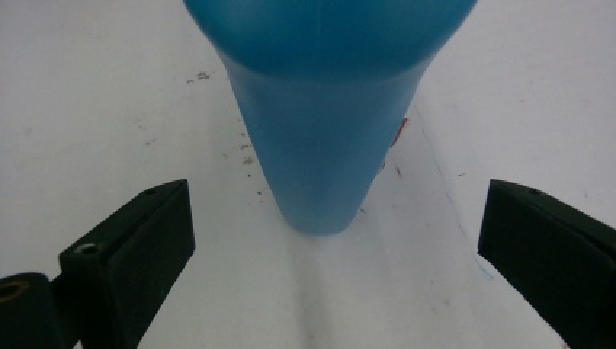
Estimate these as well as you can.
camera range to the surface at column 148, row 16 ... 24.3 centimetres
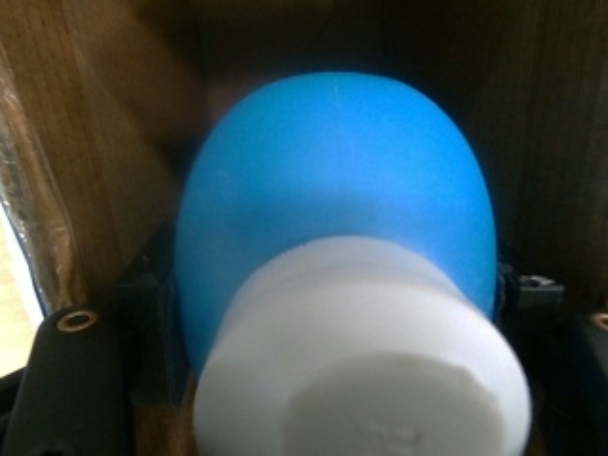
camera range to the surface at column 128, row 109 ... 8.7 centimetres
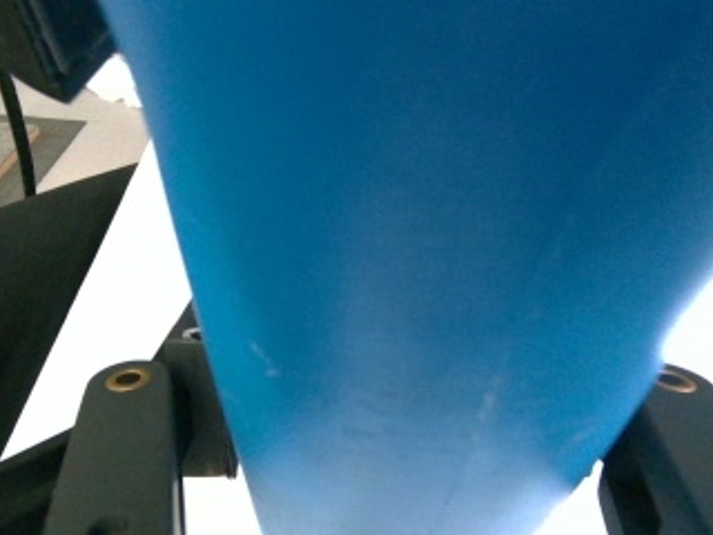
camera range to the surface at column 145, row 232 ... 26.3 centimetres
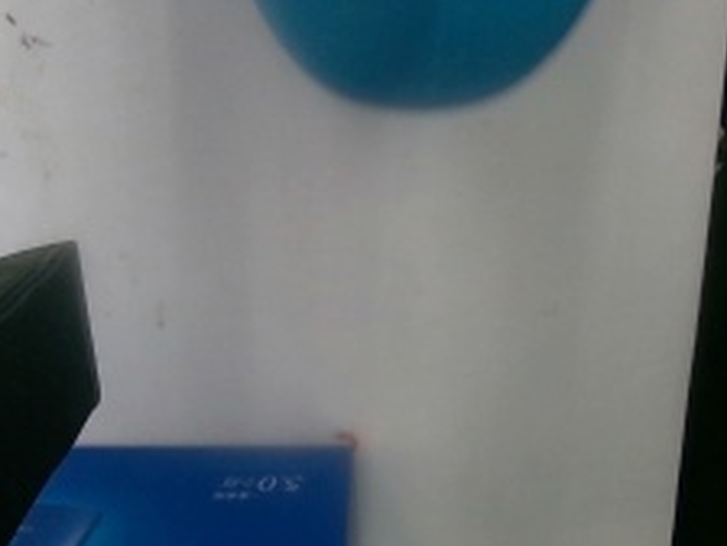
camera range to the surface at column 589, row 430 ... 30.6 centimetres
